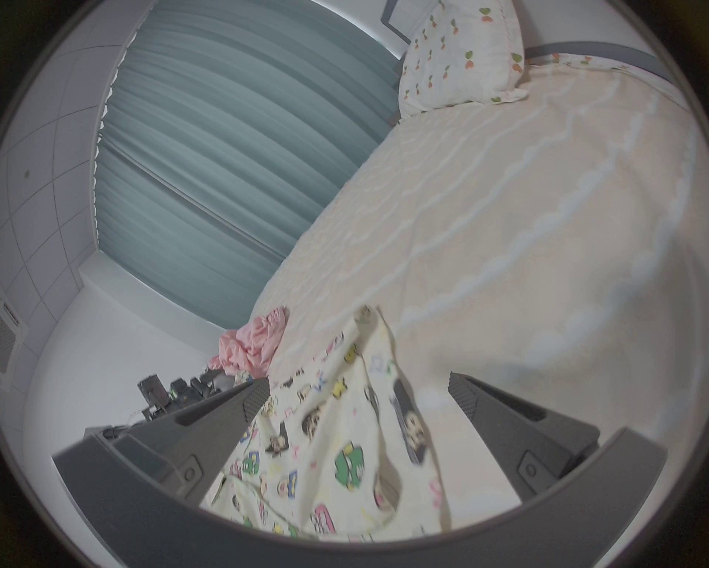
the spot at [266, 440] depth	24 cm.
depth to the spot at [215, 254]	159 cm.
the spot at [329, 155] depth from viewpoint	113 cm.
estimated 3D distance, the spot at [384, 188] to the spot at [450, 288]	34 cm.
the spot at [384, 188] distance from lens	41 cm.
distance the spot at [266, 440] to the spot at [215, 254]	189 cm.
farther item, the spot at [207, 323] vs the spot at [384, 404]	The spot at [207, 323].
